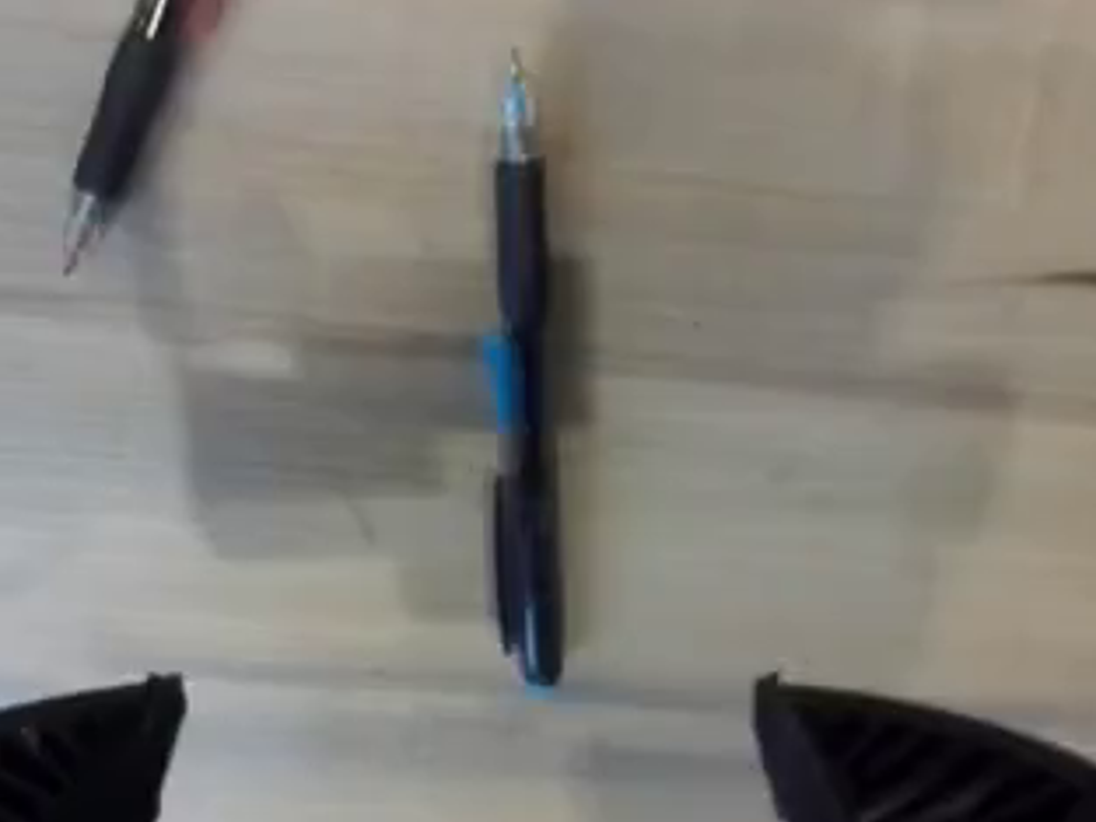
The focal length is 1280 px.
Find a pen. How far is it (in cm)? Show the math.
Location: (530, 575)
Opposite edges: (508, 82), (532, 683)
Span in the image = √((532 - 508)² + (683 - 82)²) = 601 px
Real span ≈ 14.1 cm
Depth = focal length × real span / span in the image = 1280 × 14.1 / 601 = 30.0 cm
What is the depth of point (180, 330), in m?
0.292
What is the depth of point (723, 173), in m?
0.281
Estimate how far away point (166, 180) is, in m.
0.278
